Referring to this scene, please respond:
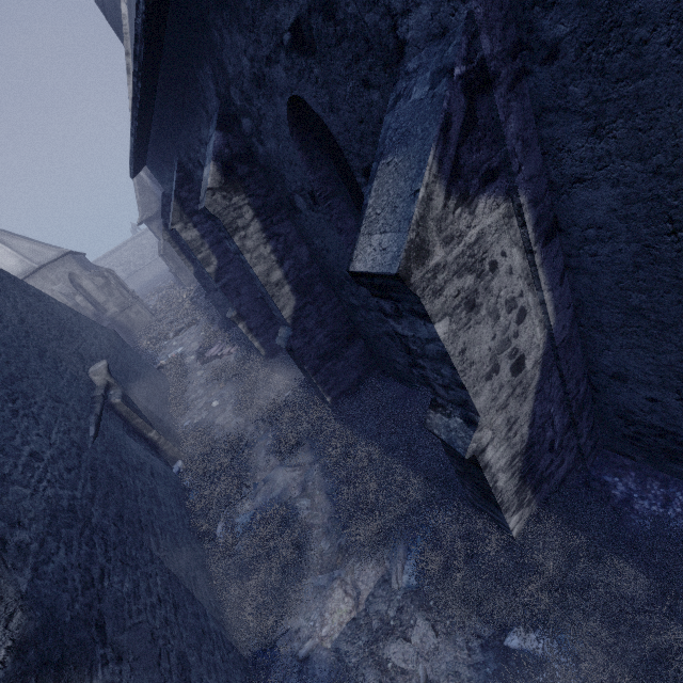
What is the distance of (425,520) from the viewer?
4922 millimetres

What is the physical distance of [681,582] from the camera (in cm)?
310

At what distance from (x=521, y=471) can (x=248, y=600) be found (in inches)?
168

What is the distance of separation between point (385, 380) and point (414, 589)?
424 cm

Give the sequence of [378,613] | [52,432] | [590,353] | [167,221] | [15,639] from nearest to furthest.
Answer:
[15,639], [590,353], [378,613], [52,432], [167,221]

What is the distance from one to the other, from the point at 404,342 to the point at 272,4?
3.44m

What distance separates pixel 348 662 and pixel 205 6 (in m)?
7.95

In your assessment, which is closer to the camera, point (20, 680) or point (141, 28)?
point (20, 680)

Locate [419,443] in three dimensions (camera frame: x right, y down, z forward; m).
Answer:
(1.29, 1.68, 5.63)

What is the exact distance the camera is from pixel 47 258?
23.9 metres

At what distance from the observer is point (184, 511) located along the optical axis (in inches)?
280

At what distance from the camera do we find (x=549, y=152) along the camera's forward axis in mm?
2666

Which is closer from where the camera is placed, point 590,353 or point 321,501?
point 590,353

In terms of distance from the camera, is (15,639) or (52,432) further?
(52,432)

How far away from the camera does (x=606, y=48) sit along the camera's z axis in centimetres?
206

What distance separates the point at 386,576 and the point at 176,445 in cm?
709

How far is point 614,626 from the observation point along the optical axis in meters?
3.09

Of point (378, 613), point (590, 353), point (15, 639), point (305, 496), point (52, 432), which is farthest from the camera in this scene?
point (305, 496)

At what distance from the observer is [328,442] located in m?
6.79

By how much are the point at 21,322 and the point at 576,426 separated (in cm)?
1072

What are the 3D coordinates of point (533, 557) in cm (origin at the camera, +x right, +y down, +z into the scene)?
(205, 231, 366)

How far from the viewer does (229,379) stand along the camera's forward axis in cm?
1227

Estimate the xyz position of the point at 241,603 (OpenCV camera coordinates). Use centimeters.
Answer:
(-147, 386, 503)
